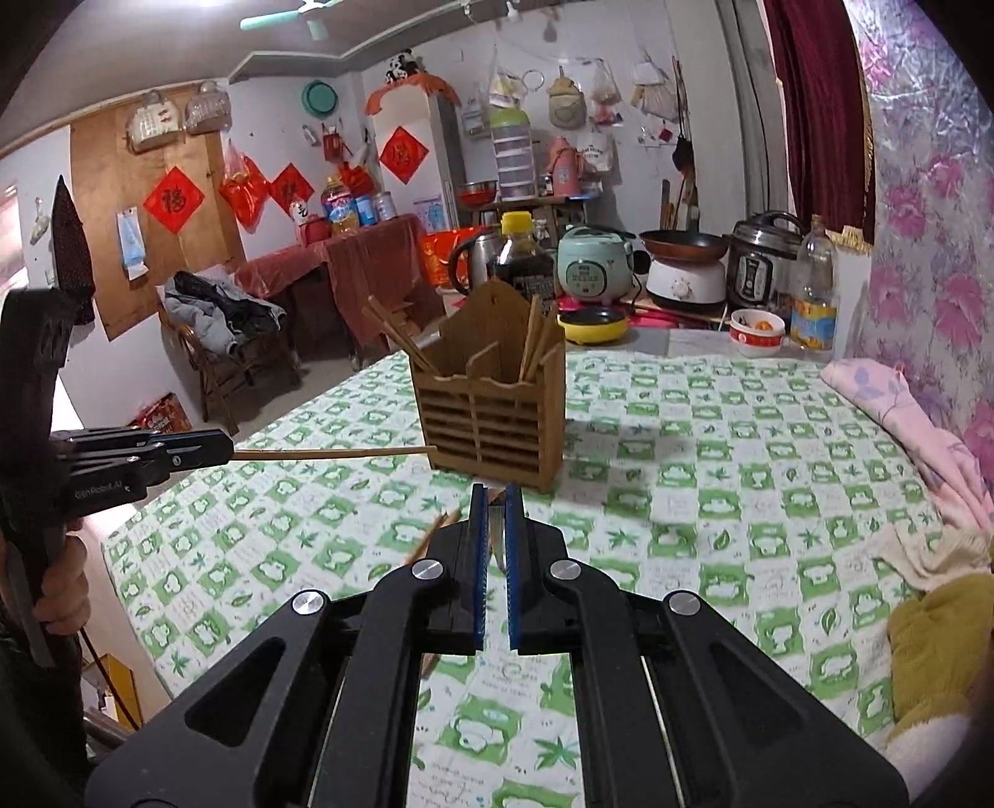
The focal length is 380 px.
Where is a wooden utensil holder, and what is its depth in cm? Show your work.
Location: (491, 424)
Opposite edges: (487, 477), (489, 281)
Apparent size = sqrt((489 - 487)^2 + (477 - 281)^2) = 196 px
Real size ≈ 20.3 cm
Distance = focal length * real size / apparent size = 380 * 20.3 / 196 = 39.4 cm
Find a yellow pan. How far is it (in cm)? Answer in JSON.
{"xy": [591, 324], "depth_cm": 76.5}
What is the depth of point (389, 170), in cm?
234.2
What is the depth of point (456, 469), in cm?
41.7
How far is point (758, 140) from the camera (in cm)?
141.8
